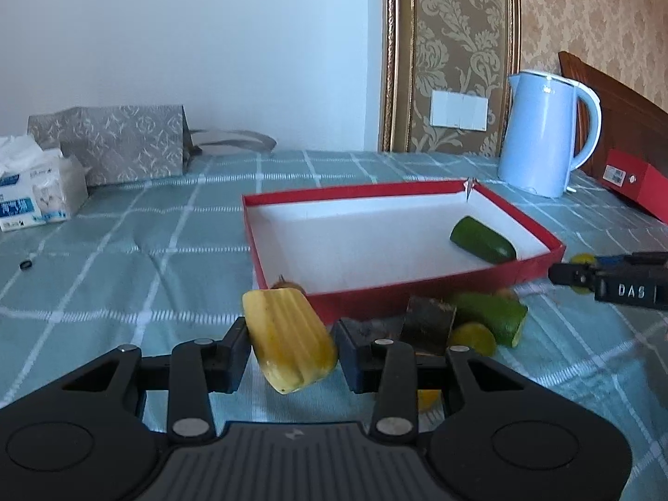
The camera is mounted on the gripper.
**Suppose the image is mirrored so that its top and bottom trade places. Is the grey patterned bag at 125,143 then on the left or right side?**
Left.

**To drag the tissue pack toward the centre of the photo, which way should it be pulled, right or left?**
Right.

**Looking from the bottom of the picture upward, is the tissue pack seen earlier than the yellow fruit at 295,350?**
No.

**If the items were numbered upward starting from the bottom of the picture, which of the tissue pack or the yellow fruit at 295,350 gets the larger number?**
The tissue pack.

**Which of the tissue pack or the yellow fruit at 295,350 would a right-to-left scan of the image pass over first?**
The yellow fruit.

